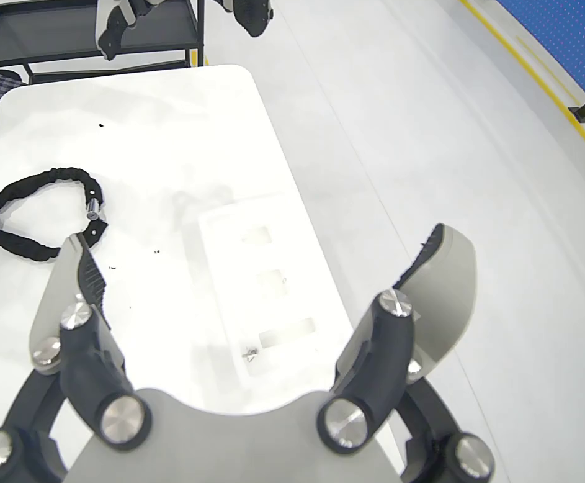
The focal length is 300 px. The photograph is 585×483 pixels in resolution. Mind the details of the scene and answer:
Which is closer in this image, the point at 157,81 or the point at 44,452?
the point at 44,452

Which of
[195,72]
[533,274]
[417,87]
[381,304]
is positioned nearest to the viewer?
[381,304]

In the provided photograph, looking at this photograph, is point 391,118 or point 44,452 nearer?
point 44,452

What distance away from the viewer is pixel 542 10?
2.219m

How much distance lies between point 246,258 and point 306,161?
0.996 m

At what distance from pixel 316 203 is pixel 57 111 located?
101.7cm

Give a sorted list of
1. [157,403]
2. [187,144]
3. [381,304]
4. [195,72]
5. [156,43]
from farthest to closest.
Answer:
[156,43] > [195,72] > [187,144] > [381,304] > [157,403]

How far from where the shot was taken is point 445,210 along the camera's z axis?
1542mm

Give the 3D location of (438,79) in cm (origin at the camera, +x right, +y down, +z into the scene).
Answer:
(95.1, -104.6, 194.3)

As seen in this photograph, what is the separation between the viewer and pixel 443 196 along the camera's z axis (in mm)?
1574

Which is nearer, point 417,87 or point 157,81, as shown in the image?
point 157,81

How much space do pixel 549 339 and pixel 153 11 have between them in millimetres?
2182

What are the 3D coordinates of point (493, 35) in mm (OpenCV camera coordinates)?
(1665, -1684, 2412)

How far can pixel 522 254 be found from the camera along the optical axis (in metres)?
1.571

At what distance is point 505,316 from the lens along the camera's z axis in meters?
1.408

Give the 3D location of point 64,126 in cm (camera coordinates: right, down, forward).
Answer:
(-48.6, -24.4, 54.2)

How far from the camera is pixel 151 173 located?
0.561 meters

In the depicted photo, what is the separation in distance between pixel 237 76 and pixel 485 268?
4.547 ft

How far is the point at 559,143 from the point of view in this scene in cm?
202.5

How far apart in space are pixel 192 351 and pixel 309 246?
27.3 centimetres

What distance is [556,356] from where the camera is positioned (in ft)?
4.597

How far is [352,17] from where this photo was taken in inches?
77.46

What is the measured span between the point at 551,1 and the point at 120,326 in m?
3.424
